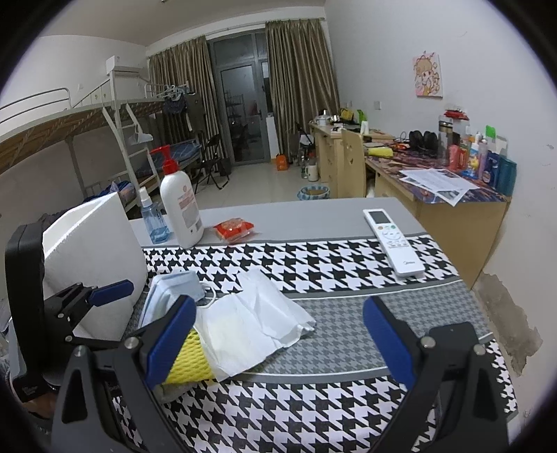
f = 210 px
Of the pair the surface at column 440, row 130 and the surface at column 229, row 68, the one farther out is the surface at column 229, row 68.
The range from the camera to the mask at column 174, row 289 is 21.3 cm.
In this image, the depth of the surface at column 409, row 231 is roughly 35.5 cm.
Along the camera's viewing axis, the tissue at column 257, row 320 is 22.7 cm out.
